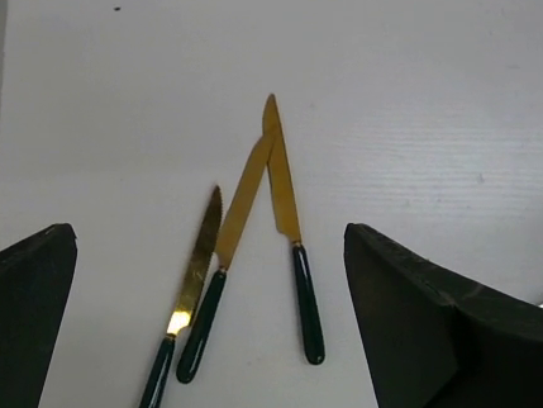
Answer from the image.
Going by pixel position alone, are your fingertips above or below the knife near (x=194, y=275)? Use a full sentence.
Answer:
In the image, the fingertips are above the knife near (x=194, y=275).
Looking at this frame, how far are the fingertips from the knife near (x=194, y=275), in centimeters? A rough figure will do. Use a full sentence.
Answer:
The distance separating the knife near (x=194, y=275) from the fingertips is 22cm.
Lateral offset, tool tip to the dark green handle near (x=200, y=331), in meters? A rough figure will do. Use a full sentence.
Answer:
Seen from the wrist camera, the dark green handle near (x=200, y=331) is offset from the fingertips by 0.01m left.
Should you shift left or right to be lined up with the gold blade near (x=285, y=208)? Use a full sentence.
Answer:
Horizontally, the gold blade near (x=285, y=208) is offset from the gripper to the right.
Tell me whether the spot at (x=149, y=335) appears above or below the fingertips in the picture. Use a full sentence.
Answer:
In the picture, the spot at (x=149, y=335) is below the fingertips.
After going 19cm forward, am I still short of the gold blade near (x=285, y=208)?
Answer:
no
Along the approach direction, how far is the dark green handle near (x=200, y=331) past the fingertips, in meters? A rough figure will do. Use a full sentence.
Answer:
The remaining forward travel before the fingers are even with the dark green handle near (x=200, y=331) is 0.06m.
